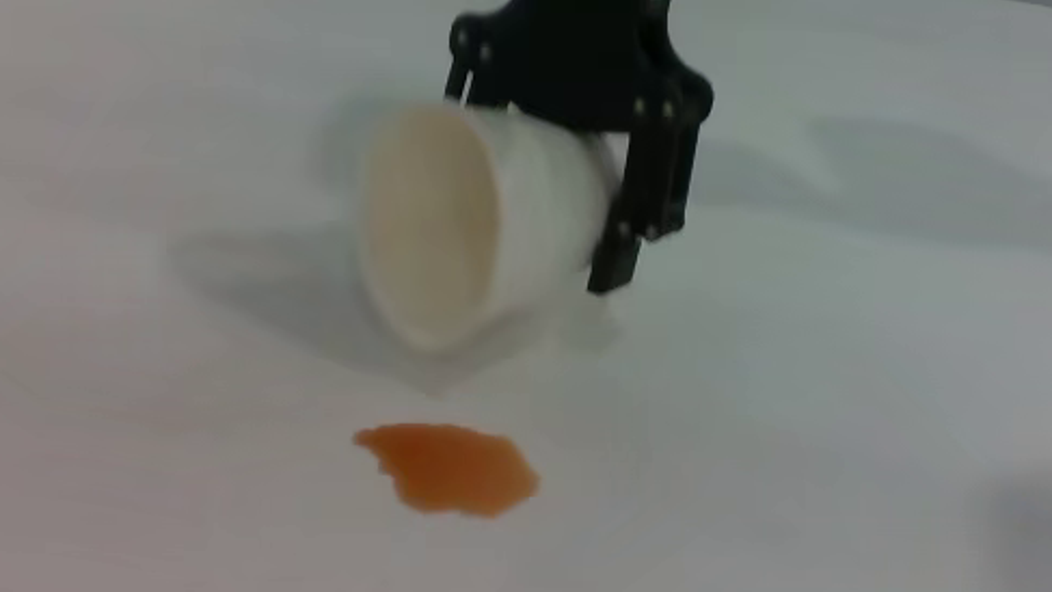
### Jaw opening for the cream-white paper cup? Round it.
8 cm.

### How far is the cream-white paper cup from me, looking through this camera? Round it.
42 cm.

